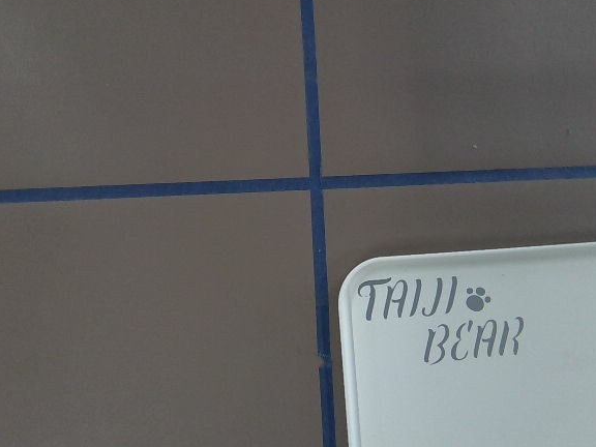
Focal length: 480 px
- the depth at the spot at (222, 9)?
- around 37.5 centimeters
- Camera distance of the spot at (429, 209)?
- around 37.8 centimeters
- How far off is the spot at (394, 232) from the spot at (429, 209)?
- around 3.3 centimeters
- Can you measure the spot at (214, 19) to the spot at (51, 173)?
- around 17.0 centimeters
